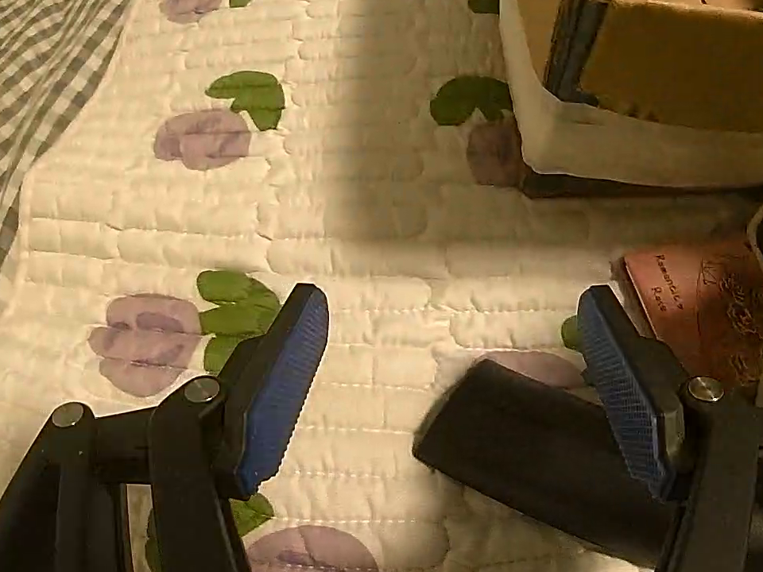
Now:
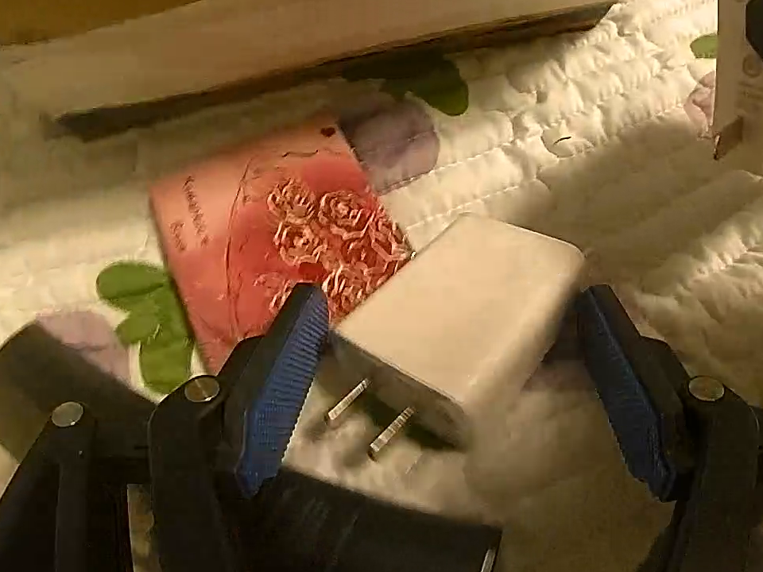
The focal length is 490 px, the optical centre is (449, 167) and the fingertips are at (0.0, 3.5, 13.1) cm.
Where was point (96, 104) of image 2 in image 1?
[603, 176]
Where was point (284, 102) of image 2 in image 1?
[697, 206]
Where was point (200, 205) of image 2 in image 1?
[672, 279]
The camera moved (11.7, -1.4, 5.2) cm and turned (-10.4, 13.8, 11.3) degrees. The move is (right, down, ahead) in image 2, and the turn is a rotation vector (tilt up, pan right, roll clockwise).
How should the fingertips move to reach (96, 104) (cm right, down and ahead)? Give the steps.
In image 1: (603, 176)
Lens distortion: too large to triangulate
Depth ≈ 11.9 cm
Right of the camera ≈ -10.7 cm
Down from the camera ≈ -1.9 cm
Offset = (right, down, depth) - fingertips = (-10.7, -1.9, 11.9) - (0.0, 3.5, 13.1) = (-10.7, -5.4, -1.2) cm
Would closing now pinch that exact spot? no
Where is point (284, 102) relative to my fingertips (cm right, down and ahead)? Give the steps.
In image 1: (697, 206)
Lens distortion: too large to triangulate
Depth ≈ 15.7 cm
Right of the camera ≈ -5.6 cm
Down from the camera ≈ -2.2 cm
Offset = (right, down, depth) - fingertips = (-5.6, -2.2, 15.7) - (0.0, 3.5, 13.1) = (-5.6, -5.7, 2.6) cm
Would closing now pinch that exact spot? no
